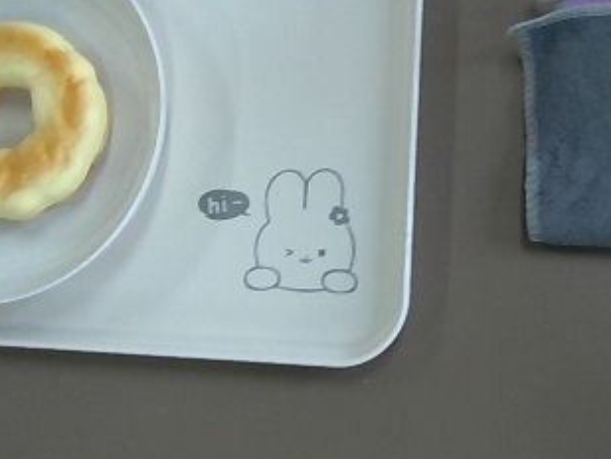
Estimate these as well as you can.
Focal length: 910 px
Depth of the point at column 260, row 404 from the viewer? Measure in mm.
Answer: Somewhere near 469 millimetres.
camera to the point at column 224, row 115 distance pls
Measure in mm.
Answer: The depth is 492 millimetres.
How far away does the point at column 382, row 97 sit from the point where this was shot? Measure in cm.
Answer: That's 46.4 centimetres.
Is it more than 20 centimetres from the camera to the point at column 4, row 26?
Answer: yes
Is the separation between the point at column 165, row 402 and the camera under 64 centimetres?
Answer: yes
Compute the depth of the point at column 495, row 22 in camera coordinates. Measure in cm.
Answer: It's about 45.1 centimetres away.
